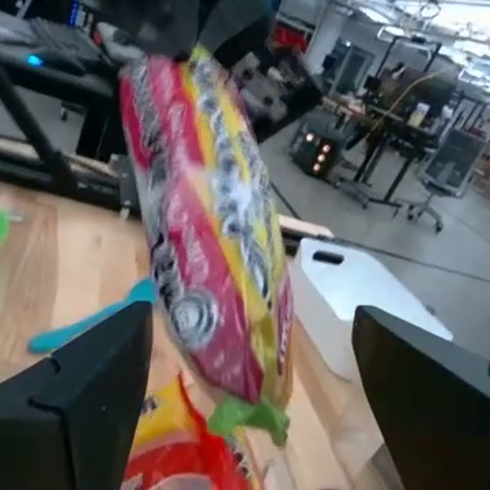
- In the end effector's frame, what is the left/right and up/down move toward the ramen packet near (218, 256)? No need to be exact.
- Left 1 cm, up 1 cm
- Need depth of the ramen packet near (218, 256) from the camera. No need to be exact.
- 12 cm
